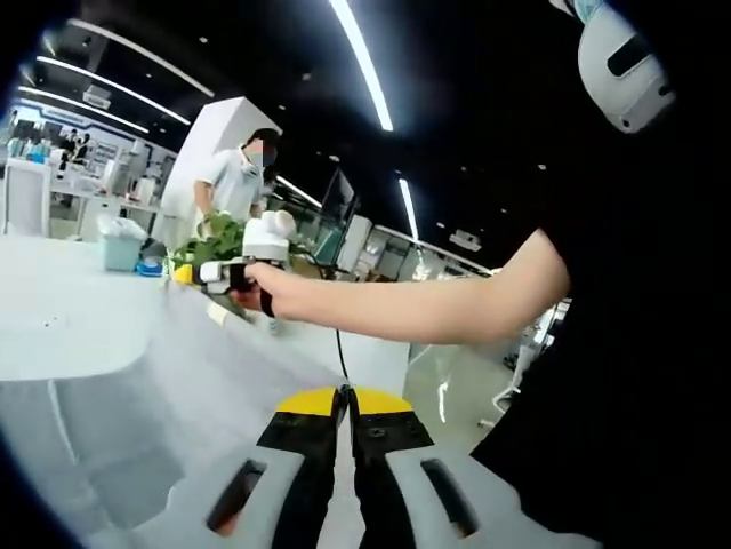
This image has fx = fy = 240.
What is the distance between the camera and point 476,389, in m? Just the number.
2.76
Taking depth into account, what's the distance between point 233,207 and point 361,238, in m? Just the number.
4.66
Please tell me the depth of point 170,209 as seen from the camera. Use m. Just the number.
2.59
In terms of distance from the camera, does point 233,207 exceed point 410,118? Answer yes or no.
no
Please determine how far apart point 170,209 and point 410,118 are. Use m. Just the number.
3.33
